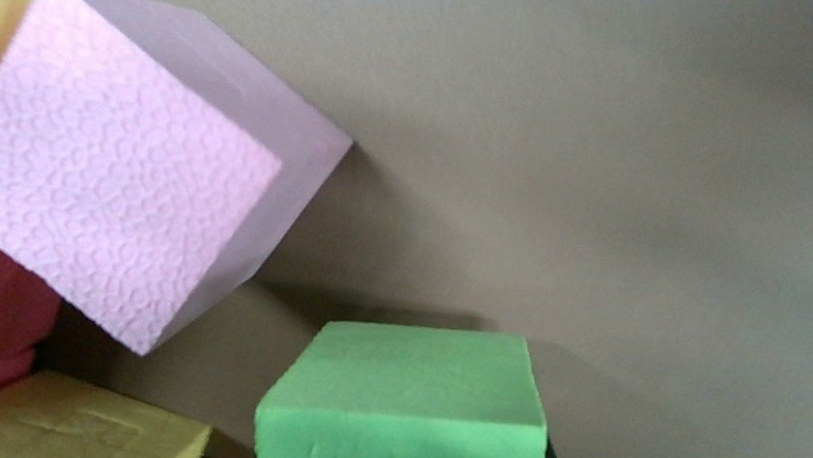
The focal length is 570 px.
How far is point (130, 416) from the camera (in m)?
0.19
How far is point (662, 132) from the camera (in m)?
0.17
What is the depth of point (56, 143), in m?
0.12
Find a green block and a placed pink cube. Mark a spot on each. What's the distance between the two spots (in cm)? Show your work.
Green block: at (402, 454), depth ≈ 11.4 cm
Placed pink cube: at (131, 178), depth ≈ 12.4 cm
Gap across the image ≈ 8.4 cm
Depth gap = 12.4 - 11.4 = 1.0 cm
Straight-line distance = √(gap across the image² + depth gap²) = √(8.4² + 1.0²) = 8.5 cm
